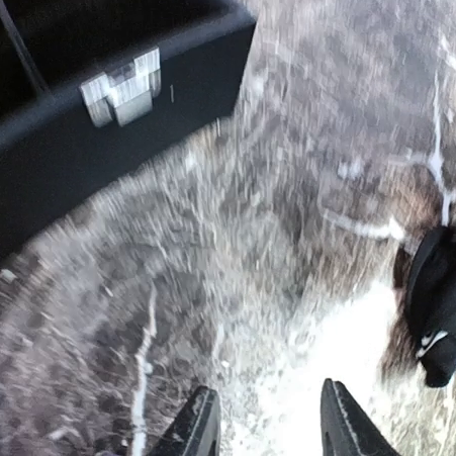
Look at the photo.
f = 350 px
Could you tell me the side and height adjustment to line the gripper up with the black case @ (29,155) (cm)? No need to be exact. Answer in a sentence. -> The planar move that aligns the end effector with the black case @ (29,155) is 9 centimetres to the left and 6 centimetres up.
